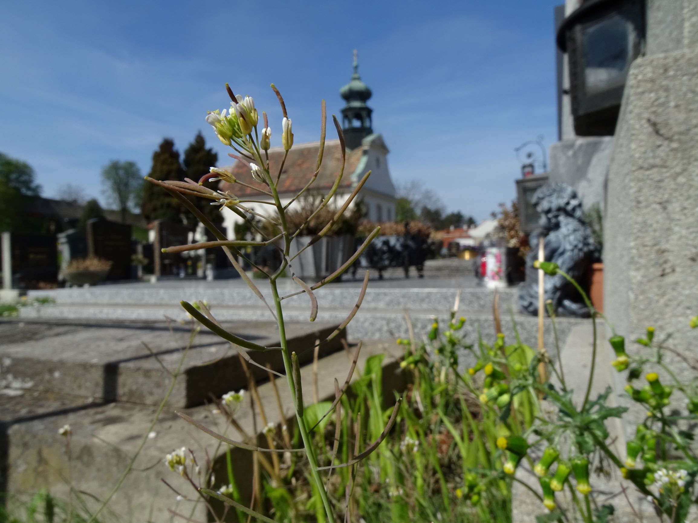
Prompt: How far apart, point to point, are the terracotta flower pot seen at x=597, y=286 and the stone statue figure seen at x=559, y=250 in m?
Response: 0.15 meters.

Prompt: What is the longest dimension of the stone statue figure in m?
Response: 0.37 meters.

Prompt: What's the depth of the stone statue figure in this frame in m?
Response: 1.61 meters.

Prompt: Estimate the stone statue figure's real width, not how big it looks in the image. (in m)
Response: 0.18 meters.

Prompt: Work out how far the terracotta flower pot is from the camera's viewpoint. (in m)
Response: 1.63 meters.

